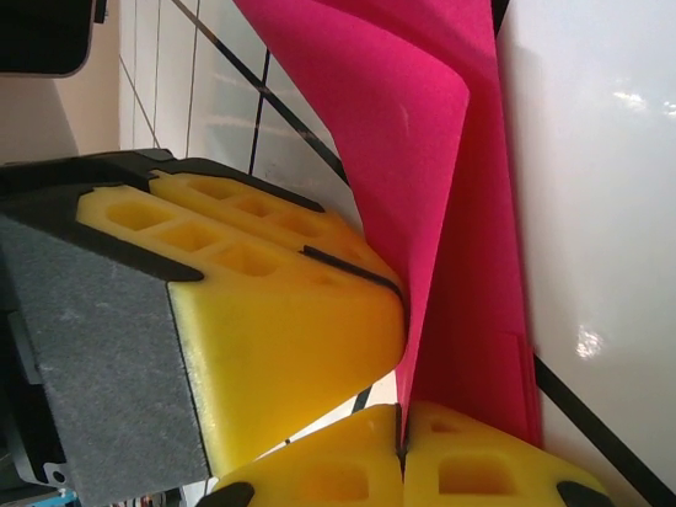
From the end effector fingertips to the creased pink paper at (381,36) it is 7.5 cm.
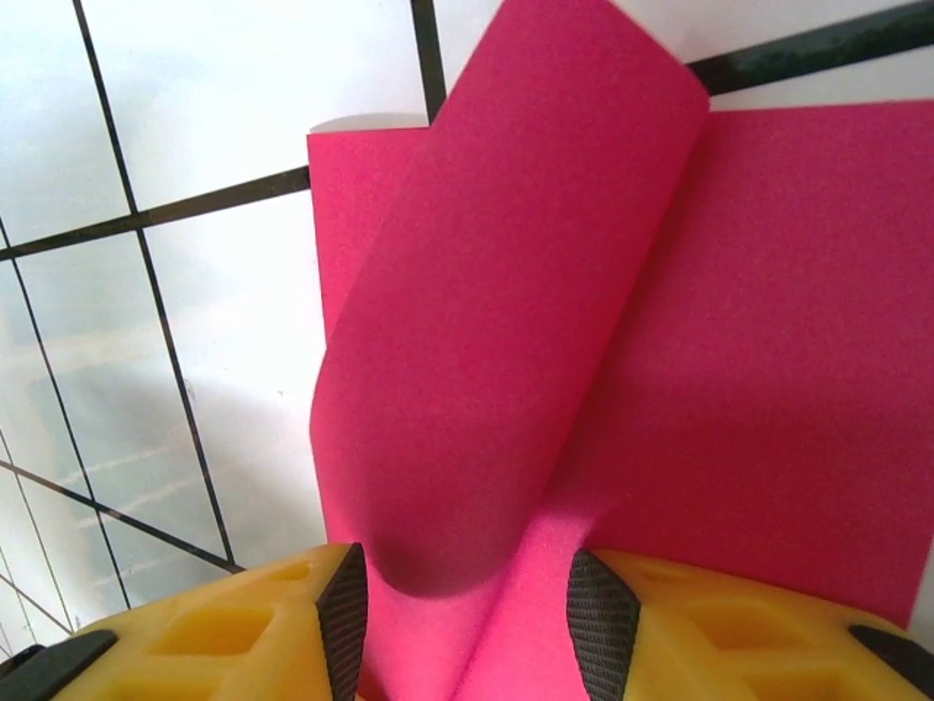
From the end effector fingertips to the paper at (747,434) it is 4.7 cm.
